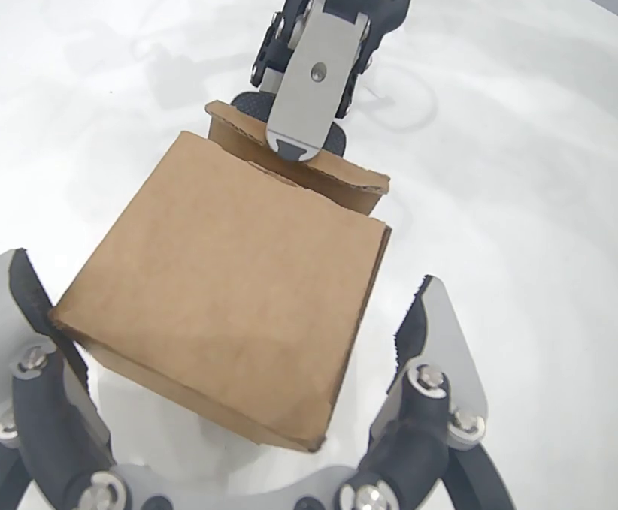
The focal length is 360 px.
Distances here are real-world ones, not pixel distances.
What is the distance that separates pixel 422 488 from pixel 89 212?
0.193 meters

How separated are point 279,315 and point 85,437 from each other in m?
0.058

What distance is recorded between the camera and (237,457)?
155 mm

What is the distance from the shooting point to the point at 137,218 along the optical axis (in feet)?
0.345

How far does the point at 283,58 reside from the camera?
0.561 ft

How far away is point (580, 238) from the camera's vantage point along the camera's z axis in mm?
282

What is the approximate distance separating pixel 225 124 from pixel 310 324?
8.0cm

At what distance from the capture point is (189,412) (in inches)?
6.15

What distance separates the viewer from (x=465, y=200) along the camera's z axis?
0.872ft

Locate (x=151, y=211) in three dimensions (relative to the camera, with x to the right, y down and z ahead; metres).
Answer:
(-0.049, -0.014, 0.107)

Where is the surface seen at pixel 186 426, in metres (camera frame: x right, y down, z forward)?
(-0.054, 0.078, 0.153)

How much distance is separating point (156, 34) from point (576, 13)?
473mm

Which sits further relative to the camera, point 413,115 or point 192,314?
point 413,115

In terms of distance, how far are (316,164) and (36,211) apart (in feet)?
0.512

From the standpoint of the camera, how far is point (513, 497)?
187mm

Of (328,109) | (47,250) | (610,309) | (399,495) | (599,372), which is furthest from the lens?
(610,309)

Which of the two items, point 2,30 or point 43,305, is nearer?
point 43,305

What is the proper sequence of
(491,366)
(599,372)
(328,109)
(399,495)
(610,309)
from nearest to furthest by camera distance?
(399,495), (328,109), (491,366), (599,372), (610,309)

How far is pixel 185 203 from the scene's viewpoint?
11.2 centimetres

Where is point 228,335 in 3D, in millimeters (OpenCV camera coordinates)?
(-22, 22, 98)

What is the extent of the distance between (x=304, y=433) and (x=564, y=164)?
318 millimetres

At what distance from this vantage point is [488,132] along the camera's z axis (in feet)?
0.998

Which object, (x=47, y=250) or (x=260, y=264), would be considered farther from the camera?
(x=47, y=250)
